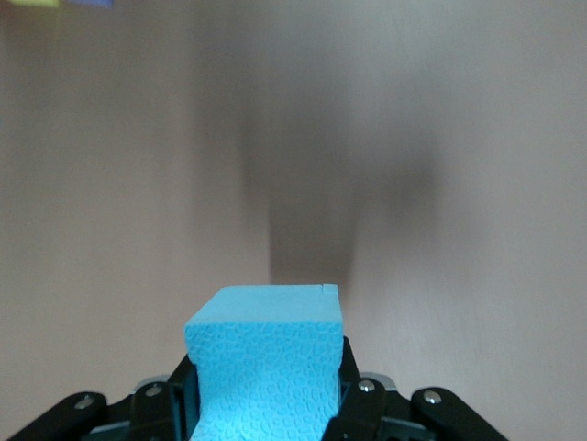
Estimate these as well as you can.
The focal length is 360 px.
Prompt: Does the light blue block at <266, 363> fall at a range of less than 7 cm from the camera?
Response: nope

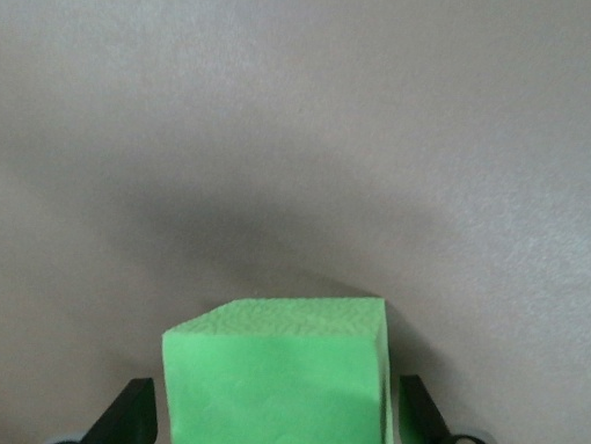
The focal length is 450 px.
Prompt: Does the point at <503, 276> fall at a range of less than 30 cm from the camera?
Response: yep

